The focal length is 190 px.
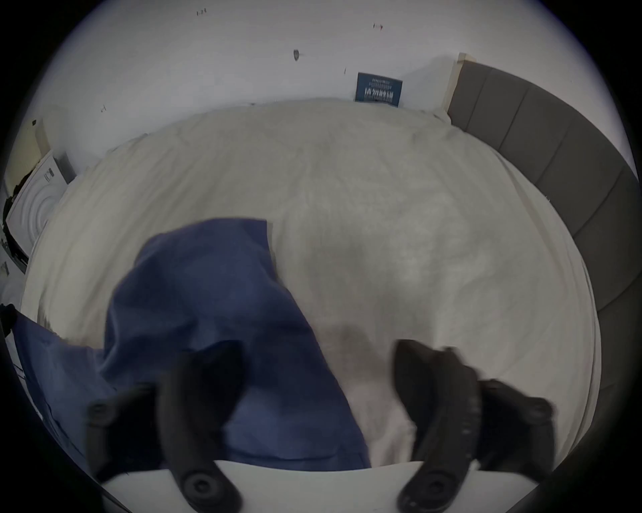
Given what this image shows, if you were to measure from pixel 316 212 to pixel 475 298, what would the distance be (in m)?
0.160

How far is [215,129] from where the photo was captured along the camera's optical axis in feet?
1.040

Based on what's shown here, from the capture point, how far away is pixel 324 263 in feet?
0.458

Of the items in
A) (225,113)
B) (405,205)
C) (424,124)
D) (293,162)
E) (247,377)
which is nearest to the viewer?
(247,377)

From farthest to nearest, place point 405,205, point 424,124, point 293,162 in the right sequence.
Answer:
point 424,124, point 293,162, point 405,205

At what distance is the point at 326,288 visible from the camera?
0.425 feet

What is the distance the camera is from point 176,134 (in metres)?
0.341

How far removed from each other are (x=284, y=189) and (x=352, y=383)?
7.06 inches

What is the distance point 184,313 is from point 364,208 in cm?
17.6

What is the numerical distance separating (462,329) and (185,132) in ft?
2.087

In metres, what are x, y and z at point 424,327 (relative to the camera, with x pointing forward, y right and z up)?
(0.114, 0.072, -0.049)

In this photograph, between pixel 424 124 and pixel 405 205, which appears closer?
pixel 405 205

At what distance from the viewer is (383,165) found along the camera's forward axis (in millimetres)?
219

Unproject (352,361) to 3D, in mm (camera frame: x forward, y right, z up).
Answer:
(104, 19, -64)

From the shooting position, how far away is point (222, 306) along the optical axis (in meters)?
0.113

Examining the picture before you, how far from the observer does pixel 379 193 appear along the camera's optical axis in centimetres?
18.5

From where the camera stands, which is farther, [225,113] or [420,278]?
[225,113]

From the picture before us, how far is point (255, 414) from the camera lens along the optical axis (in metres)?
0.066

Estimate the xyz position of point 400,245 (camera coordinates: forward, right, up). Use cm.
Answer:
(15.0, 6.7, 1.0)

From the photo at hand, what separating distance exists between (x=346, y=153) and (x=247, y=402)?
27.7 cm

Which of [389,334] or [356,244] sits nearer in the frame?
[389,334]

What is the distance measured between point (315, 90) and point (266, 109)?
0.272 meters

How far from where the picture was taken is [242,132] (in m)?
0.285
